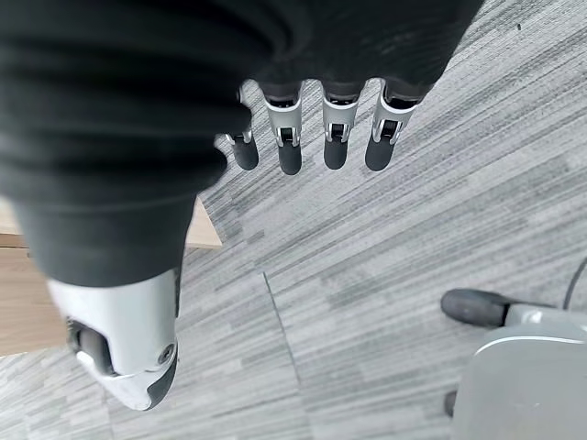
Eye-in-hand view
Q: Depth estimate for the surface at (125, 179), please. (Unit: cm) Answer in JSON.
A: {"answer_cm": 5.0}
Q: please estimate depth for the surface at (215, 165)
(Unit: cm) Answer in JSON.
A: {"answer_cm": 6.5}
Q: Is the surface at (490, 14) less than 30 cm from the camera? Answer in JSON.
A: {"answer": false}
